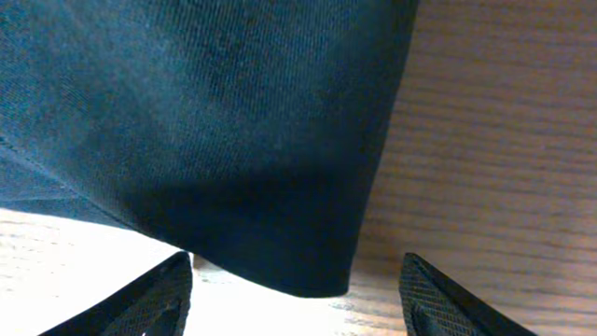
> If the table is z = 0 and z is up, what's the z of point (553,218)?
~0.000 m
